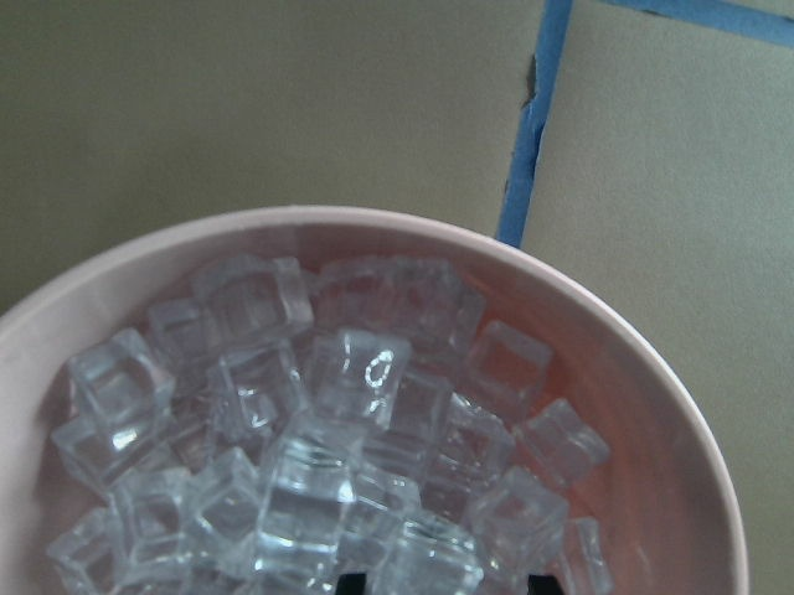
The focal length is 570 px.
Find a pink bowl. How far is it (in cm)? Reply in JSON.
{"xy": [663, 498], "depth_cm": 15.6}
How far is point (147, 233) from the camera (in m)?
0.210
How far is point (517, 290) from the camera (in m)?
0.142
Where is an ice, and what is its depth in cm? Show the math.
Location: (563, 446)
Edge pixels: (540, 414), (583, 476)
Size in the image = √((583 − 540)² + (476 − 414)²) = 75 px
Actual size ≈ 2.3 cm
Distance from the camera = focal length × actual size / size in the image = 570 × 2.3 / 75 = 17.5 cm
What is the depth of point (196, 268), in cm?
15.1
